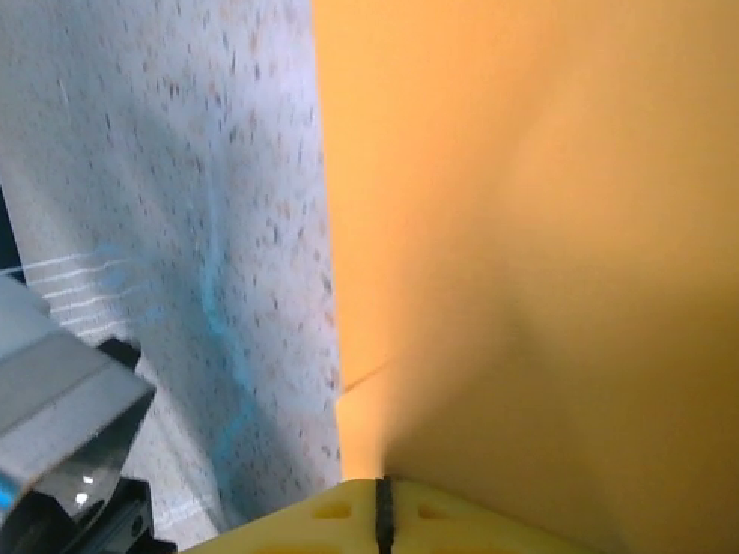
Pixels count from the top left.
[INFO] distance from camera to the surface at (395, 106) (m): 0.073
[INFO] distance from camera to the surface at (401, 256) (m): 0.078
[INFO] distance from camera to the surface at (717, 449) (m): 0.050
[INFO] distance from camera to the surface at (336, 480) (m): 0.118
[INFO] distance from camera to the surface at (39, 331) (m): 0.125
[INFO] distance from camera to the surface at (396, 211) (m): 0.077
